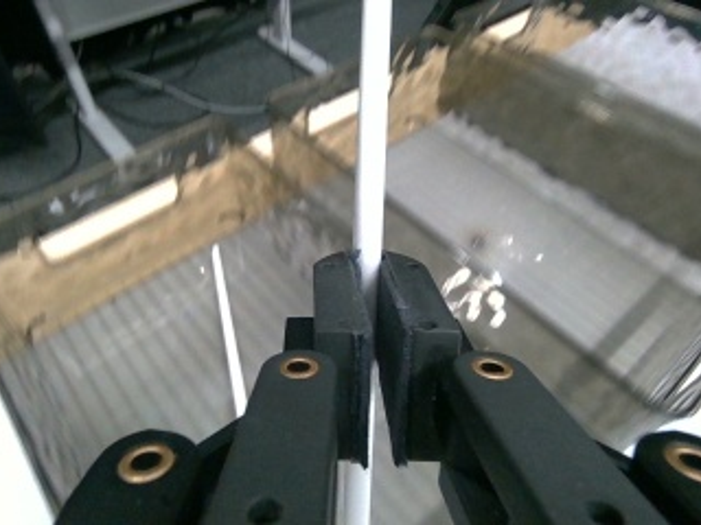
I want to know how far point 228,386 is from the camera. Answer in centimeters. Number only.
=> 25.3
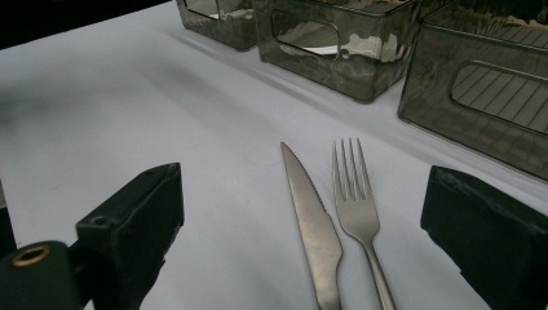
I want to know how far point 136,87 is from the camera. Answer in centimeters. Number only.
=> 31.4
